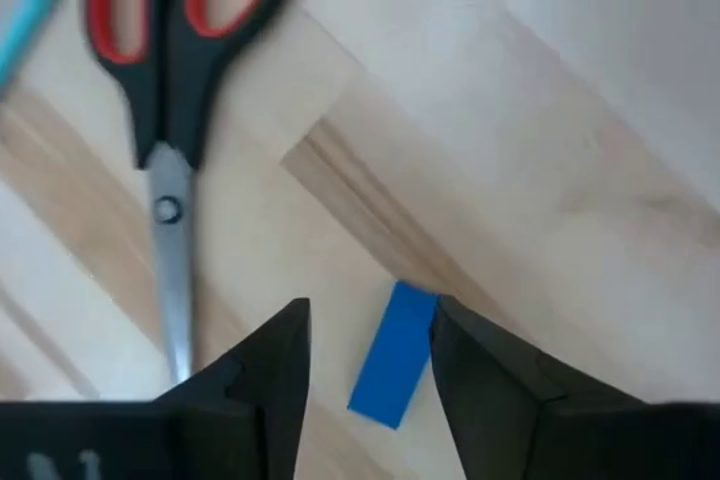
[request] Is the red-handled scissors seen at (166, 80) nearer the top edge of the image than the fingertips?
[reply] Yes.
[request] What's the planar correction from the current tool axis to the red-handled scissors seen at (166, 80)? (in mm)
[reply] Move 68 mm to the left and 56 mm up.
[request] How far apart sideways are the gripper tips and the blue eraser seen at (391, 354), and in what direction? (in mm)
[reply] Something like 11 mm to the right.
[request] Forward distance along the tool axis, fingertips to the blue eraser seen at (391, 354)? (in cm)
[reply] 3.2 cm from the fingertips.
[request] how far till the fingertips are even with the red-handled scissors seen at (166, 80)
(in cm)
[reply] I'd say 6.6 cm.
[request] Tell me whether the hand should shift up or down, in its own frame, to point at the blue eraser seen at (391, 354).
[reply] For pointing at the blue eraser seen at (391, 354), the required vertical shift in the gripper's own frame is down.
